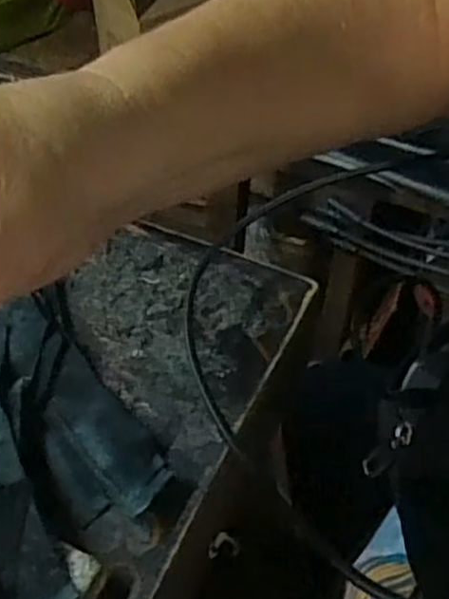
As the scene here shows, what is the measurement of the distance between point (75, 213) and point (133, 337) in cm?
21.7

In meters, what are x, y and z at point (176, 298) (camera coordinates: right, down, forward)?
(-0.028, 0.000, 0.399)

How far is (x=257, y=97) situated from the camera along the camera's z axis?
23.2 centimetres

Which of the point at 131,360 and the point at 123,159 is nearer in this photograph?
the point at 123,159

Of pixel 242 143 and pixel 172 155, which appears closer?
pixel 172 155

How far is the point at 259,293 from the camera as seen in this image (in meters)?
0.400

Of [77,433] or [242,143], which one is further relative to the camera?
[77,433]

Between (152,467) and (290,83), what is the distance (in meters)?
0.182

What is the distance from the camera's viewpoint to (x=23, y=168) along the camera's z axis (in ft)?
0.511

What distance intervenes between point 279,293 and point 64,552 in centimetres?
18.7

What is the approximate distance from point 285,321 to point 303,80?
168 mm

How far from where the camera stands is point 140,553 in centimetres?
30.2

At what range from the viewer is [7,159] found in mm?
154

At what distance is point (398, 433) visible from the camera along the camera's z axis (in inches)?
14.15

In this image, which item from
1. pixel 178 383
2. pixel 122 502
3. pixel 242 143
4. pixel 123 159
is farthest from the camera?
pixel 178 383

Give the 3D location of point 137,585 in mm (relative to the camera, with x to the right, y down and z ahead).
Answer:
(-38, 123, 293)

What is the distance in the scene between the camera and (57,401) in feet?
1.137

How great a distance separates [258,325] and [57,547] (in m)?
0.163

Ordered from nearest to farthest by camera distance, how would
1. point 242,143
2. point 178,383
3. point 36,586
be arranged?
point 242,143 → point 36,586 → point 178,383

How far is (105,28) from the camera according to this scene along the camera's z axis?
1.019m

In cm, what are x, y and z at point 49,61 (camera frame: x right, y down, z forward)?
(-28.5, -38.6, 113.2)

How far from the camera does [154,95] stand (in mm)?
191

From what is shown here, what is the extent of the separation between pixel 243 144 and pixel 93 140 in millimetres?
74
